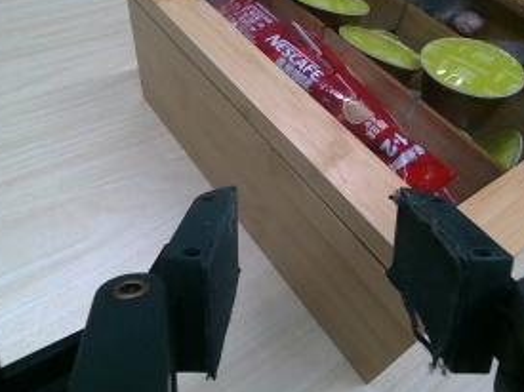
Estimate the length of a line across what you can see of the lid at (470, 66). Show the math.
Physical span: about 5.3 cm
Edges: (422, 50), (523, 84)
Span in the image = sqrt((523 - 422)^2 + (84 - 50)^2) = 107 px
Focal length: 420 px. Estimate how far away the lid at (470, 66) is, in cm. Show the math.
Distance from the camera = focal length * physical span / span in the image = 420 * 5.3 / 107 = 20.8 cm
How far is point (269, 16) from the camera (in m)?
0.217
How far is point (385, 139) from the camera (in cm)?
17.2
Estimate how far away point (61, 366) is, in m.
0.066
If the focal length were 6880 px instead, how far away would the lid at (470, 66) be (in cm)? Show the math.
Distance from the camera = focal length * physical span / span in the image = 6880 * 5.3 / 107 = 340.8 cm
